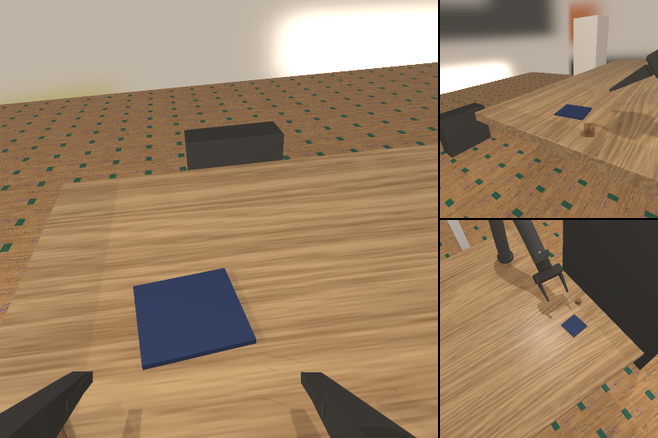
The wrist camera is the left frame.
Check the distance from my fingertips to the tile seen at [189, 318].
A. 3.7 centimeters
B. 7.2 centimeters
C. 14.0 centimeters
Answer: C
